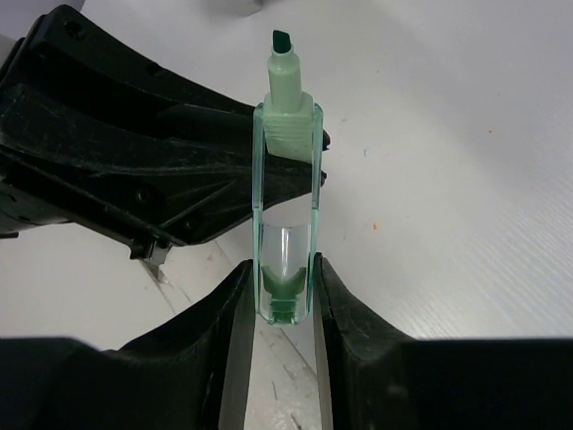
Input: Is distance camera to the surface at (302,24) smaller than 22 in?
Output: Yes.
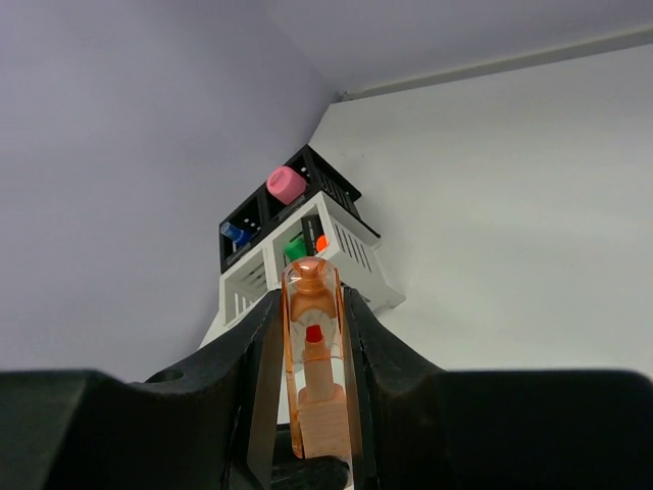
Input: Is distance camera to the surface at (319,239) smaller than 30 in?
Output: Yes.
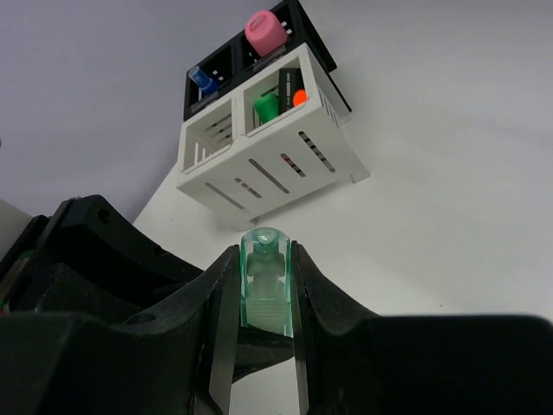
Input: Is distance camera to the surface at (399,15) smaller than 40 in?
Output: Yes.
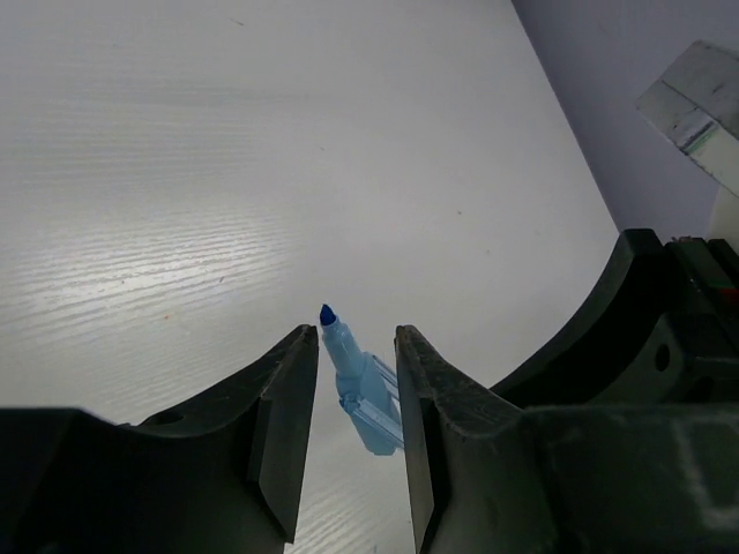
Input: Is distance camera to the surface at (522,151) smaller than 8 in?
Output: No.
